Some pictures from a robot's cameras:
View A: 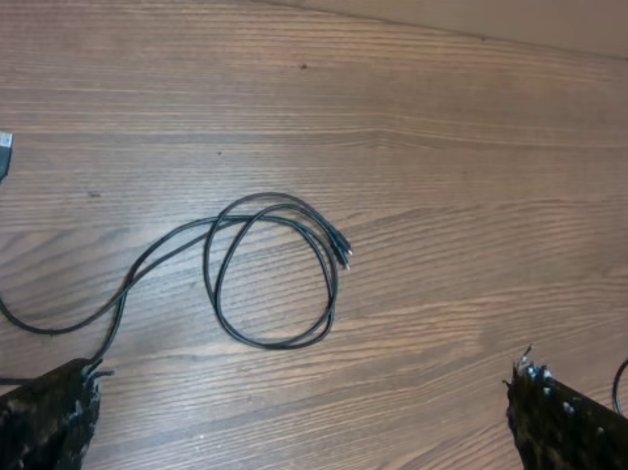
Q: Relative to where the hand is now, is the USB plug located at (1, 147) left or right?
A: Hmm, left.
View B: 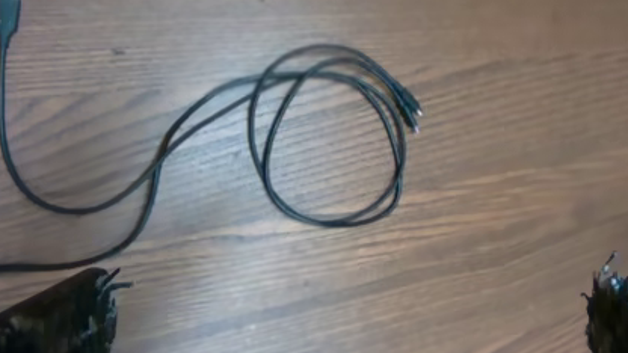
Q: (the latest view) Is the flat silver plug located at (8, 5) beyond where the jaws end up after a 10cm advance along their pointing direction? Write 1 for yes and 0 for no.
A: 1
